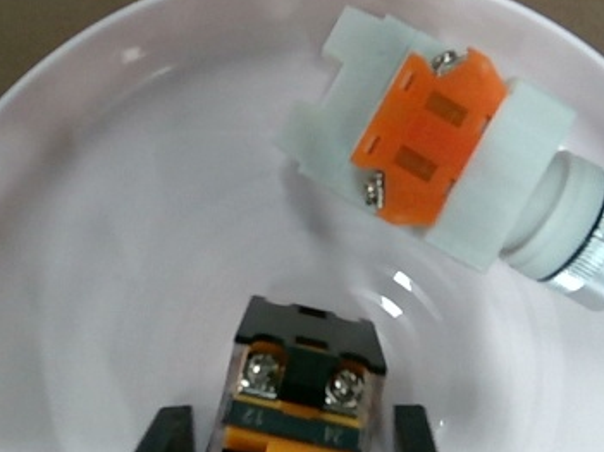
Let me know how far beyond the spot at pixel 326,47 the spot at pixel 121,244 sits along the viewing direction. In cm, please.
2.1 cm.
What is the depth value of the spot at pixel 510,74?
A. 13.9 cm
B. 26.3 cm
A
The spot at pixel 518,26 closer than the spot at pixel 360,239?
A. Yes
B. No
A
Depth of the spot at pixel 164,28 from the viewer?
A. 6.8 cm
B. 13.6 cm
B
